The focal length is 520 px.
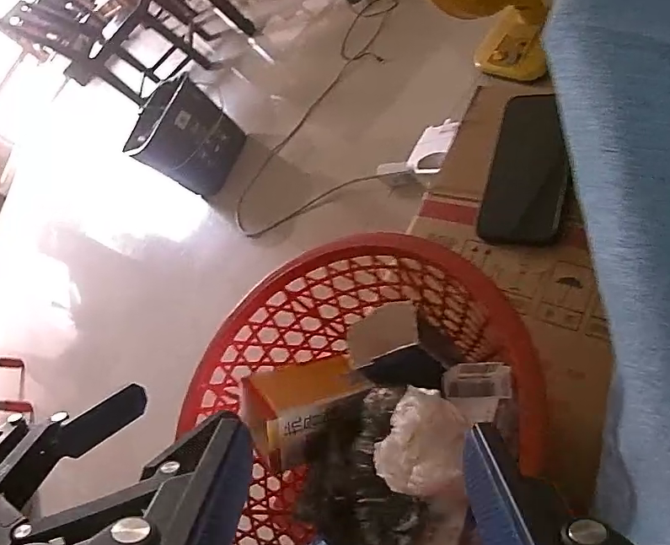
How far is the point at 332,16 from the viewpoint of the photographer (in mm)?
1629

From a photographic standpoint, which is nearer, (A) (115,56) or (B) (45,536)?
(B) (45,536)

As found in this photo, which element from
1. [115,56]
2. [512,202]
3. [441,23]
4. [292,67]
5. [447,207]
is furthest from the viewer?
[115,56]

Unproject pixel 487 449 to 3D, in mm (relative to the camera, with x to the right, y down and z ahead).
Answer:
(33, 38, 104)

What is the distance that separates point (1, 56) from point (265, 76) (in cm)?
410.2

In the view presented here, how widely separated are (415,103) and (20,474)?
3.768 ft

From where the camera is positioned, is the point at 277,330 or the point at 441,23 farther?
the point at 441,23

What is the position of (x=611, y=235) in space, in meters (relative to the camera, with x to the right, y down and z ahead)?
(0.093, -0.013, 0.157)

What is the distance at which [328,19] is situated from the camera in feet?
5.367

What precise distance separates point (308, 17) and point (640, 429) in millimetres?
1898

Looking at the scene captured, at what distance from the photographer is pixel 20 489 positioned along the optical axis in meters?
0.178

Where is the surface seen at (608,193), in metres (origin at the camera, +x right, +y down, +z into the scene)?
(0.095, -0.028, 0.161)

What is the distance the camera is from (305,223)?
124.0 centimetres

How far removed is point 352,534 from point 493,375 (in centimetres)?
11.4

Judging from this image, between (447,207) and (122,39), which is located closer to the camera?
(447,207)

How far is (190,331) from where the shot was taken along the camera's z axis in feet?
4.493

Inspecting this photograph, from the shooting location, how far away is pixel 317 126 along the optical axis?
138.6 centimetres

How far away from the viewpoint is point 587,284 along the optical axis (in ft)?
1.066

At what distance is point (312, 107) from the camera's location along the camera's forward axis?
4.734 feet

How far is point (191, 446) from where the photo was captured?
192mm

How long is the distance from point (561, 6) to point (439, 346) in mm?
198

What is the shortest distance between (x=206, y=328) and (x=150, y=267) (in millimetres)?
479

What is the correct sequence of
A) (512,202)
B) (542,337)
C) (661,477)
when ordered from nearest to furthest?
1. (661,477)
2. (542,337)
3. (512,202)
